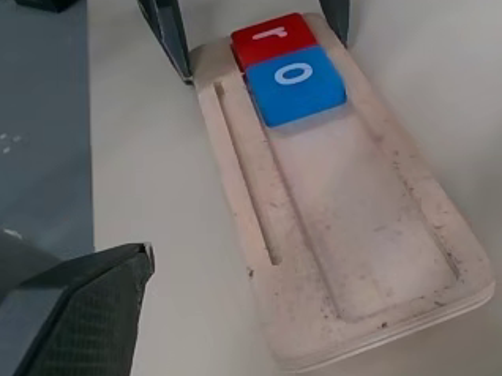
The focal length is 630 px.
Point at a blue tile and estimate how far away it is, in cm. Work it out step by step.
Location: (295, 86)
Edges: (254, 99), (337, 71)
Apparent size = √((337 - 254)² + (99 - 71)²) = 88 px
True size ≈ 3.3 cm
Depth = focal length · true size / apparent size = 630 · 3.3 / 88 = 23.6 cm
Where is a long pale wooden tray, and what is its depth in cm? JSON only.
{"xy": [363, 256], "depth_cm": 18.2}
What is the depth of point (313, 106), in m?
0.232
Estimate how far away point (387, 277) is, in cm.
17.5
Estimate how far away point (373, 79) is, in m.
0.255
